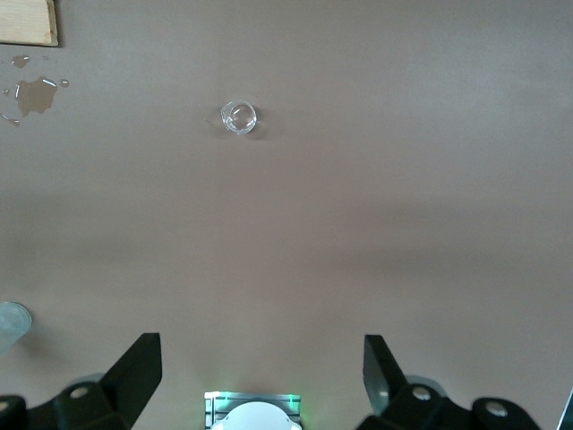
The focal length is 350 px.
Looking at the spot at (386, 149) and the spot at (349, 324), the one further back is the spot at (349, 324).
From where the picture was taken, the spot at (528, 183) is about 23.7 inches away.
Looking through the camera, the spot at (514, 358) is about 27.8 inches away.
